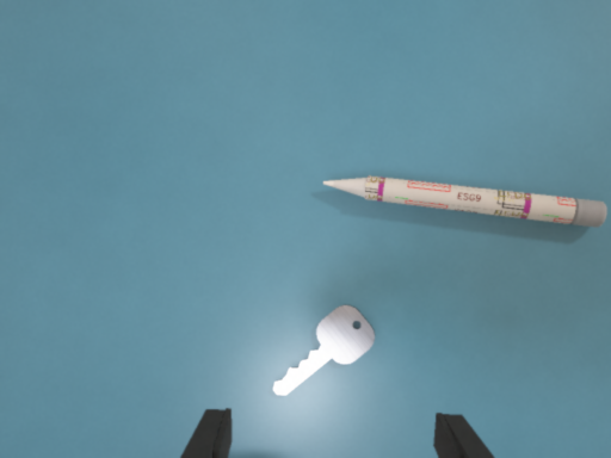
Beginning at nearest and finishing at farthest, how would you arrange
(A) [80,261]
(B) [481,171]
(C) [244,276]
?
1. (B) [481,171]
2. (C) [244,276]
3. (A) [80,261]

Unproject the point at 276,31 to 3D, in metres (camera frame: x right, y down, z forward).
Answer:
(-0.014, -0.097, 0.216)

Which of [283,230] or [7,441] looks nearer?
[283,230]

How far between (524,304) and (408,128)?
0.301ft

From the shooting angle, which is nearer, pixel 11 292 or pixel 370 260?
pixel 370 260

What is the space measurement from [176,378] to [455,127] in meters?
0.181

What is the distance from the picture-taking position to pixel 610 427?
17.9cm

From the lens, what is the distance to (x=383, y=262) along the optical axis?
7.91 inches

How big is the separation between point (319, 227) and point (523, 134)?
0.098m

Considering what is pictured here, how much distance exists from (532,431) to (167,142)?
0.216 metres

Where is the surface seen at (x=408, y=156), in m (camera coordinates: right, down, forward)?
(0.047, -0.033, 0.200)

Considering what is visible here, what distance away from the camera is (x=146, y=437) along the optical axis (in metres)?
0.225

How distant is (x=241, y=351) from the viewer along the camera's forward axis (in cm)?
21.5

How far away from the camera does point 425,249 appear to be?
0.197 metres

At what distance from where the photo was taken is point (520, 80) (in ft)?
0.624

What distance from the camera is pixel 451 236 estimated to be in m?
0.195

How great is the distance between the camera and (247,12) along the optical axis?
21.9 cm
